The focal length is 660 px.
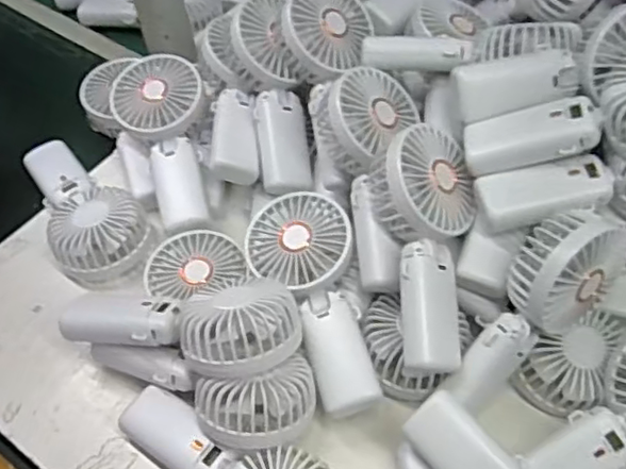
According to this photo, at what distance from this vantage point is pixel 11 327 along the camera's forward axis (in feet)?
1.902

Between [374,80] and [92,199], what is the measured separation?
0.274 metres

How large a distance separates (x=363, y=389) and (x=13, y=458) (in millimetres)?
288

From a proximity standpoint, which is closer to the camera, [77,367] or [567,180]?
[567,180]

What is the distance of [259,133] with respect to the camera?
23.72 inches

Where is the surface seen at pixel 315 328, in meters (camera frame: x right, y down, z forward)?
(0.002, 0.072, 0.497)

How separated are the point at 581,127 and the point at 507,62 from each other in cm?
8.1

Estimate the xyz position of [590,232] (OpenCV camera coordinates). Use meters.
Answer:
(0.184, -0.001, 0.433)

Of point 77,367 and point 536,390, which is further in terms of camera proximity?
point 77,367

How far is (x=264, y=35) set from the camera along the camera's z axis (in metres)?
0.606

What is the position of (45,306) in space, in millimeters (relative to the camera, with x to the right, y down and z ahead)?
(-239, 65, 588)

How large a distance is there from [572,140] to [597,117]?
25 millimetres

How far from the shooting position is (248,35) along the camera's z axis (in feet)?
1.967

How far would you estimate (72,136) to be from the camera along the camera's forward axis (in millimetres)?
801

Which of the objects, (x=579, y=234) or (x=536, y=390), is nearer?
(x=579, y=234)

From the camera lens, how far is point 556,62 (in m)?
0.505

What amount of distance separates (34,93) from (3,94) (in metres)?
0.065

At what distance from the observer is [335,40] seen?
1.929 feet

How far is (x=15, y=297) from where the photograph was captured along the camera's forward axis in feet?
1.958

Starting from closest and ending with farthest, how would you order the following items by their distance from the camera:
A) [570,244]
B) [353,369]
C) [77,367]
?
[570,244]
[353,369]
[77,367]

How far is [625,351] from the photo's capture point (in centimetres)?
46.2

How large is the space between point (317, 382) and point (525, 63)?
0.288m

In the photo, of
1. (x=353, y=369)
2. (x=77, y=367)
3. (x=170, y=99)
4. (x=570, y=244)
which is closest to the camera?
(x=570, y=244)
